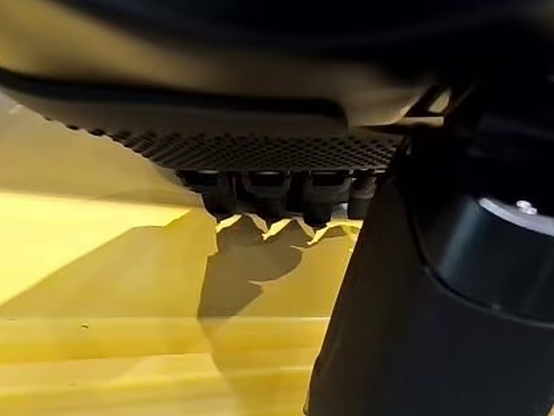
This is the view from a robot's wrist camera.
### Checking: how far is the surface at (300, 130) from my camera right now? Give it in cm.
about 6.7 centimeters

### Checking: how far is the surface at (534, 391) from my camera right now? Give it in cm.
about 5.1 centimeters

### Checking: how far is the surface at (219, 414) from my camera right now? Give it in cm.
about 10.3 centimeters

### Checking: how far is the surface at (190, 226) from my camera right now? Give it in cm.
about 16.5 centimeters

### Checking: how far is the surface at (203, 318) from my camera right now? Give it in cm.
about 11.7 centimeters

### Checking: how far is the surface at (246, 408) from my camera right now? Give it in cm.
about 10.4 centimeters

